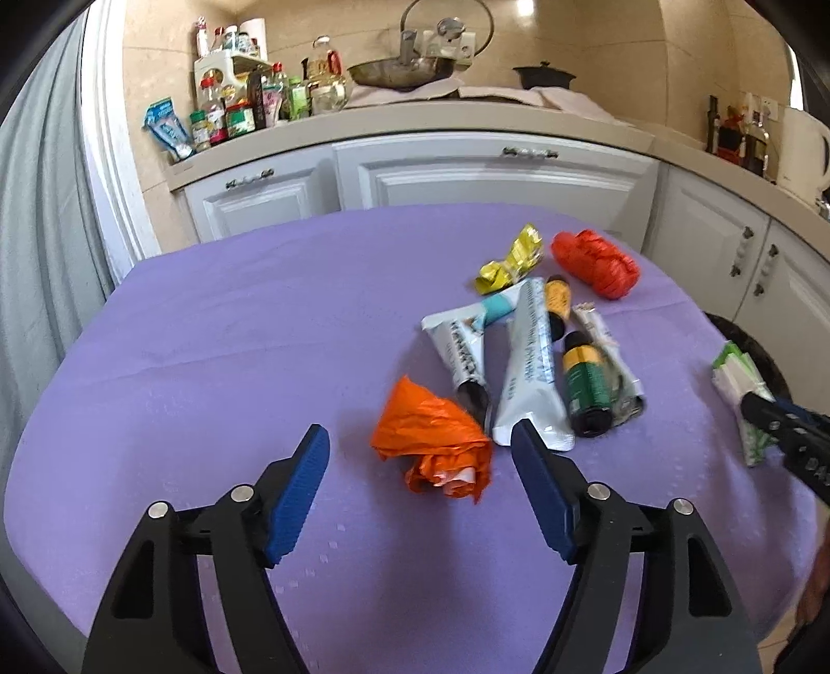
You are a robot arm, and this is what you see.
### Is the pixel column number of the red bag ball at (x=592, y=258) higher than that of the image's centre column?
yes

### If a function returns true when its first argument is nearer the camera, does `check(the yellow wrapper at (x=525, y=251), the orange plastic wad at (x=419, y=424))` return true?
no

